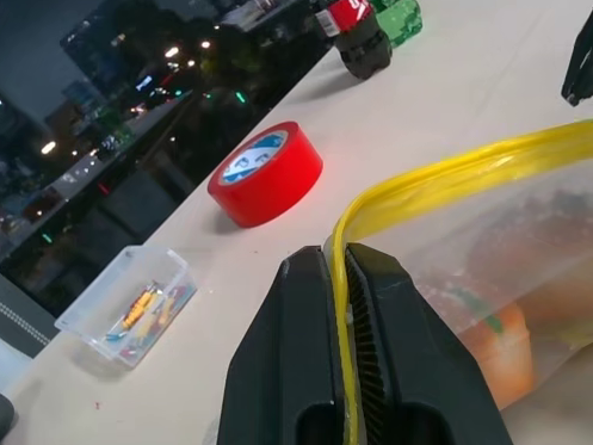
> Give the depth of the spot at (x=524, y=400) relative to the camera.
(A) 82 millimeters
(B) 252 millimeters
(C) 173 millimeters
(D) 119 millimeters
(C)
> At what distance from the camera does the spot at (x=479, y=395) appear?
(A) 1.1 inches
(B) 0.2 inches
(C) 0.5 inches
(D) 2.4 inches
(D)
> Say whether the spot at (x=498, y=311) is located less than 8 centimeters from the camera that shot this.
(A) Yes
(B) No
(B)
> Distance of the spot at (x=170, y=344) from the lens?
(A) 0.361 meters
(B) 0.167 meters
(A)
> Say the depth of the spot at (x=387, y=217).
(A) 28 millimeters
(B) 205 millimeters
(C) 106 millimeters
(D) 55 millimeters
(C)
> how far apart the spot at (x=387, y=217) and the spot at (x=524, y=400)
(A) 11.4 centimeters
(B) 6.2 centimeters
(A)
